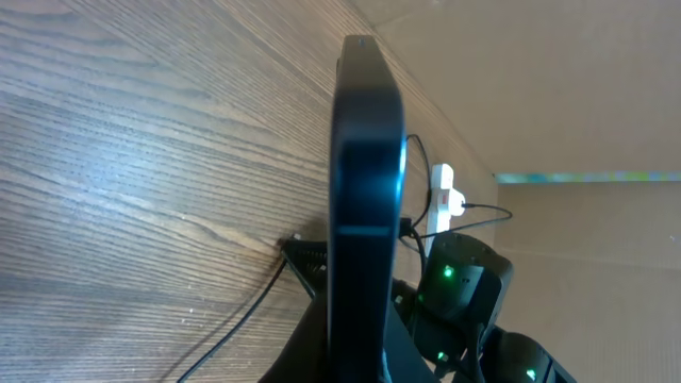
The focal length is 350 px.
- direct distance pixel (574, 323)–pixel (302, 118) (cm): 88
- pixel (464, 259) camera depth (cm): 29
- camera-to-pixel (525, 296) distance (cm): 96
- pixel (657, 47) camera depth (cm): 49
- depth diff pixel (302, 118) - pixel (241, 235) (cm): 7
- depth reading for pixel (574, 323) (cm): 87
- pixel (365, 266) depth (from camera) (cm): 5
